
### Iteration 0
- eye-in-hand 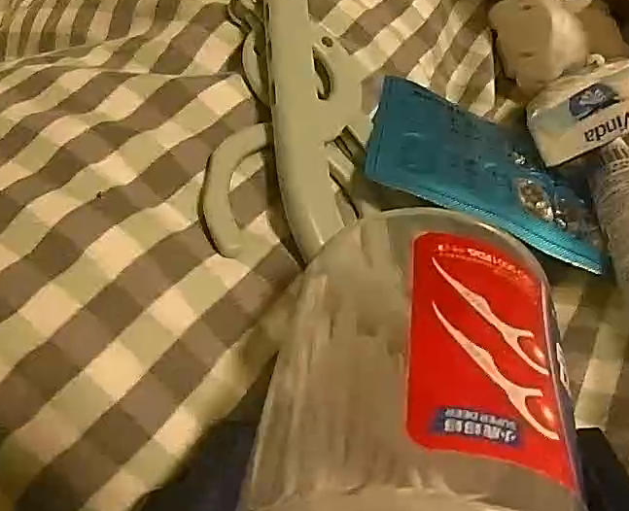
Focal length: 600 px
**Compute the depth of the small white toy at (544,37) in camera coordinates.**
Somewhere near 0.23 m.


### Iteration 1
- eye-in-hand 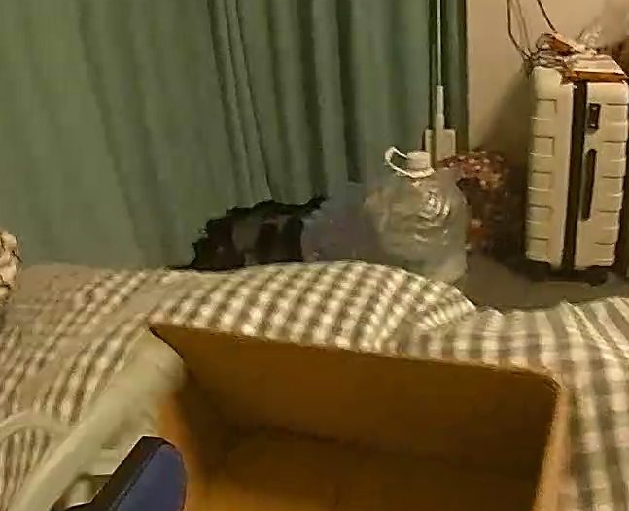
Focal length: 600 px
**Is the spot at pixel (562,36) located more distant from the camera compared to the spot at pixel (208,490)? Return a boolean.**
True

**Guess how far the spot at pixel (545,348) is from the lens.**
About 0.34 m.

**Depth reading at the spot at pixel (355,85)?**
Depth: 2.06 m.

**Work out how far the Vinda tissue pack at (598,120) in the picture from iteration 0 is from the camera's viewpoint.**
Roughly 0.18 m.

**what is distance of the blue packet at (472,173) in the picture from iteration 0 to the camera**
Estimated at 0.17 m.

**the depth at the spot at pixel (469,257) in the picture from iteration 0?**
Estimated at 0.11 m.

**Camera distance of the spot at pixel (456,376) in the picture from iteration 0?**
Roughly 0.09 m from the viewpoint.

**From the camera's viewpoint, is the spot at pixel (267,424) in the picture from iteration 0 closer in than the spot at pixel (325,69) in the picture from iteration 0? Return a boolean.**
True

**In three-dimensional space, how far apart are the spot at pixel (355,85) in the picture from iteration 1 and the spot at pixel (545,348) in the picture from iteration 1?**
roughly 1.84 m

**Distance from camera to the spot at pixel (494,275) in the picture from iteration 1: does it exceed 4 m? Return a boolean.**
False

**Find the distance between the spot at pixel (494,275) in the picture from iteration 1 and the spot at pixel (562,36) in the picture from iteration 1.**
Looks like 0.81 m.

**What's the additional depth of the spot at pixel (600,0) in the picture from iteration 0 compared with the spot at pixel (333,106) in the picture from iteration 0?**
The spot at pixel (600,0) in the picture from iteration 0 sits 0.08 m further back.

